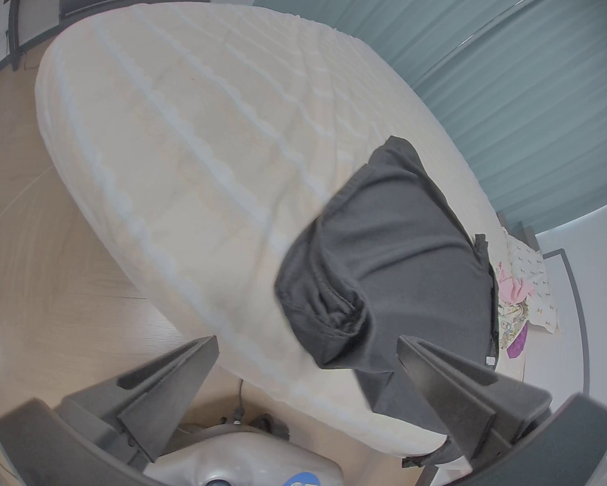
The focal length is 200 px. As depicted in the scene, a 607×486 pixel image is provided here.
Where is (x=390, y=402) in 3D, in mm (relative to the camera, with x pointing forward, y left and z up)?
(155, -89, -163)

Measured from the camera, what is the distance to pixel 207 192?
5.43 inches

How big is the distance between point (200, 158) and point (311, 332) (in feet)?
0.527

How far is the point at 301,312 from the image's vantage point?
13.7 centimetres

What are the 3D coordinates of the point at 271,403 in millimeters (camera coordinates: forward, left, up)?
(120, 24, -119)

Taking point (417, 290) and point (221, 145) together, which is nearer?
point (221, 145)

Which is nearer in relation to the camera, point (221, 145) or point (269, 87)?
point (221, 145)

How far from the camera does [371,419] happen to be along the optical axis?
0.472ft

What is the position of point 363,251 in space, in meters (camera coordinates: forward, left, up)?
(0.192, -0.060, -0.009)

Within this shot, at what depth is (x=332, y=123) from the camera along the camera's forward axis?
24.9cm

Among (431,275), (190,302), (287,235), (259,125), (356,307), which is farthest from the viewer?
(431,275)

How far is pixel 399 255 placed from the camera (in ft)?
0.724

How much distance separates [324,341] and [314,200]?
12.5 cm

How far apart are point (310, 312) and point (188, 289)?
0.087 metres

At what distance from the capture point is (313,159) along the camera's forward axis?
206 mm

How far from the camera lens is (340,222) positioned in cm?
18.5

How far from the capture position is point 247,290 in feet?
0.434

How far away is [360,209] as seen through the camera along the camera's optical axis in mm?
210

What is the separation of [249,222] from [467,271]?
1.503 feet

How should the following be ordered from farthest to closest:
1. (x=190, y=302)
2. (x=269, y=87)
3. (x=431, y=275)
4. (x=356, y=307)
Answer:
(x=431, y=275) → (x=269, y=87) → (x=356, y=307) → (x=190, y=302)

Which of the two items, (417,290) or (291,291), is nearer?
(291,291)

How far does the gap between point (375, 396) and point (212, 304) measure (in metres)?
0.164

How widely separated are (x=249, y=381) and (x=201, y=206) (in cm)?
13.0
